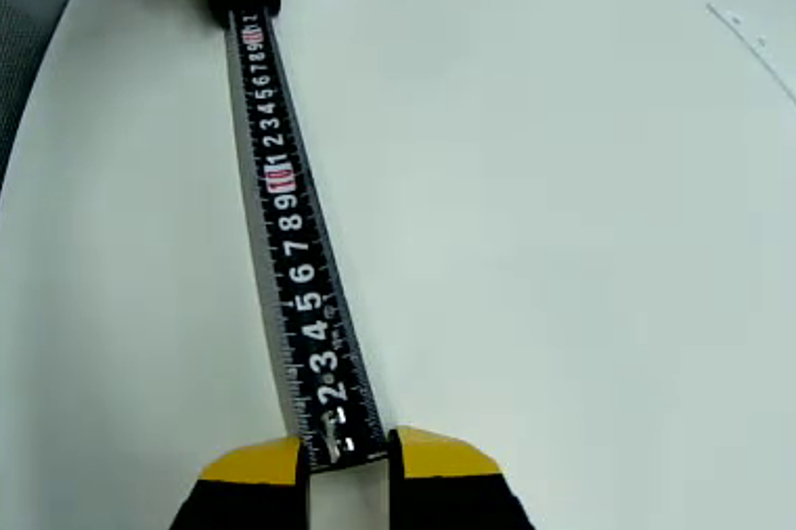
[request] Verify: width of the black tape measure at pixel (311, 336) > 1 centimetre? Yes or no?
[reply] yes
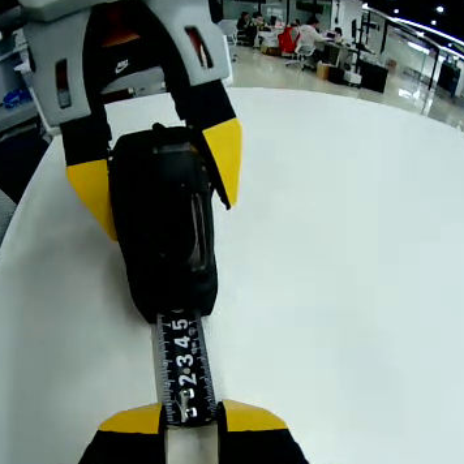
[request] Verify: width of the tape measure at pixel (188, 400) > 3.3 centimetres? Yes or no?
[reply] no
